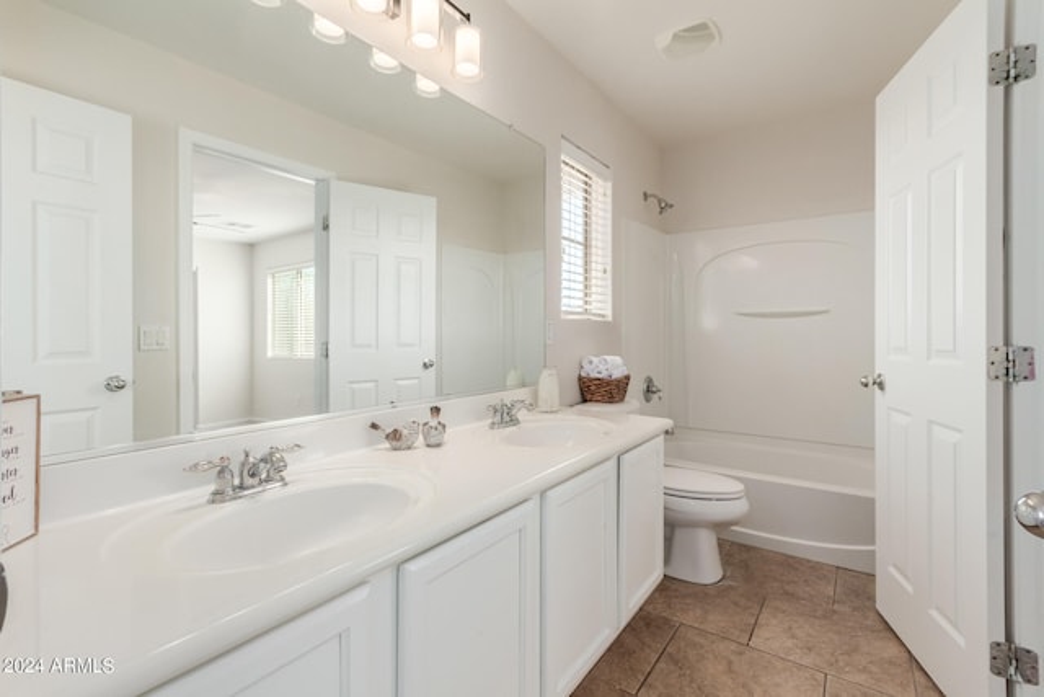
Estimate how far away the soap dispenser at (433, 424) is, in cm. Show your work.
Endpoints: (434, 404), (434, 447)
Physical size ≈ 13.0 cm
Size in pixels = 447 - 404 = 43 px
Focal length ≈ 460 px
Distance from the camera = focal length × physical size / size in pixels = 460 × 13.0 / 43 = 139.1 cm
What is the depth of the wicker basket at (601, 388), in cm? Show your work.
Endpoints: (578, 388), (628, 388)
Physical size ≈ 25.3 cm
Size in pixels = 628 - 578 = 50 px
Distance from the camera = focal length × physical size / size in pixels = 460 × 25.3 / 50 = 232.8 cm
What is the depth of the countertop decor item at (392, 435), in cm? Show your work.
Endpoints: (368, 427), (421, 426)
Physical size ≈ 15.3 cm
Size in pixels = √((421 - 368)² + (427 - 426)²) = 53 px
Distance from the camera = focal length × physical size / size in pixels = 460 × 15.3 / 53 = 132.8 cm
